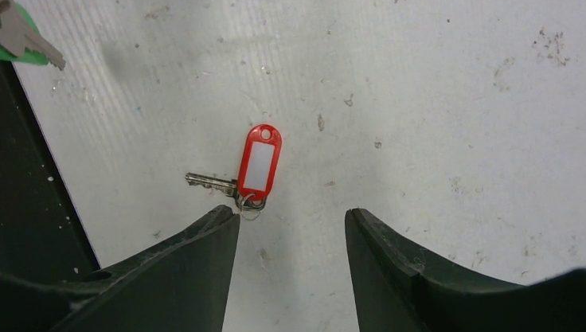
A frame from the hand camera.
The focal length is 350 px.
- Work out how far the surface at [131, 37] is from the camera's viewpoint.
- 7.5 inches
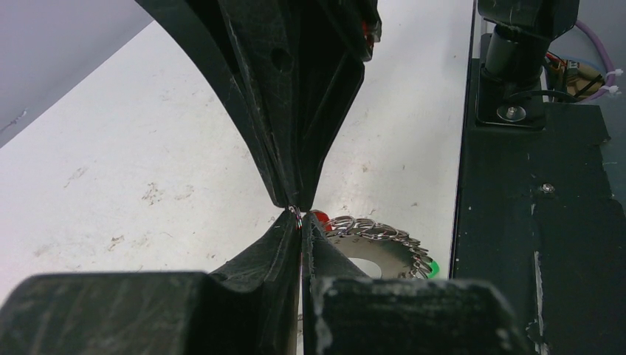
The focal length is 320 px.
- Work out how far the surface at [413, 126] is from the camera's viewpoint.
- 15.5 inches
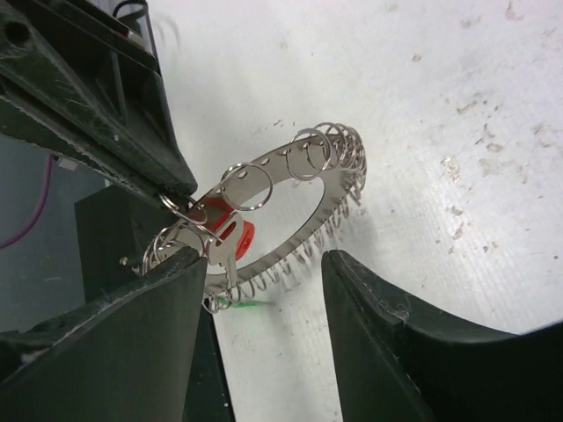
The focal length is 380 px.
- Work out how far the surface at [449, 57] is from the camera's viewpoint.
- 12.4 inches
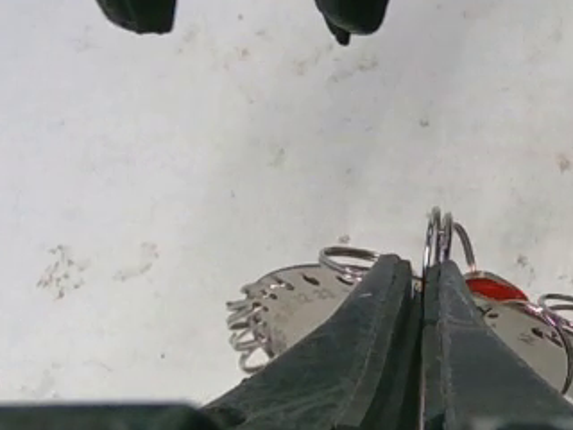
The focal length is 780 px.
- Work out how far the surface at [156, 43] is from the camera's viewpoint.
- 21.4 inches
